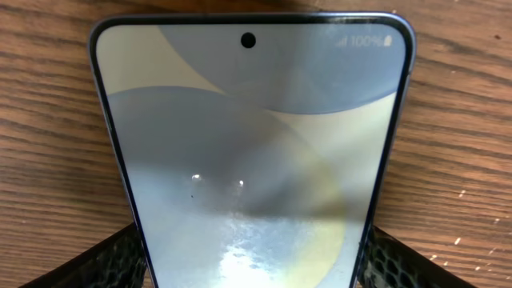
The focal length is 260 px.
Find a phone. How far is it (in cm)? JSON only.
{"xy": [251, 98], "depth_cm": 6.6}
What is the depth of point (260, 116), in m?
0.07
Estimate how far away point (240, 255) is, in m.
0.09
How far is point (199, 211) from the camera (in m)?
0.08
